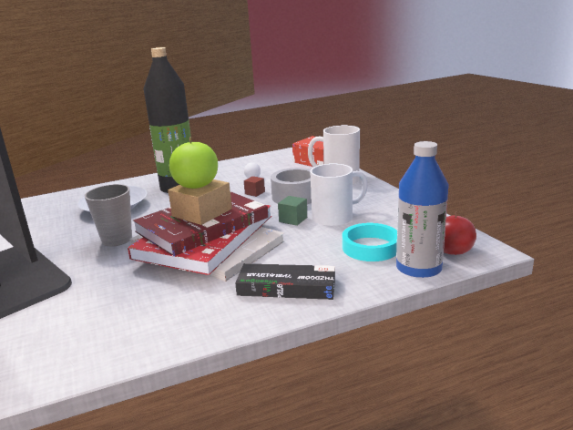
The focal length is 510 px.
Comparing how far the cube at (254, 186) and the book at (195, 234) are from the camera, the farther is the cube.
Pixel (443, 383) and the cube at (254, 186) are 1036 millimetres apart.
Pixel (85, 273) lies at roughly 831 millimetres from the camera.
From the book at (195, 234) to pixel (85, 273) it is 203 millimetres.
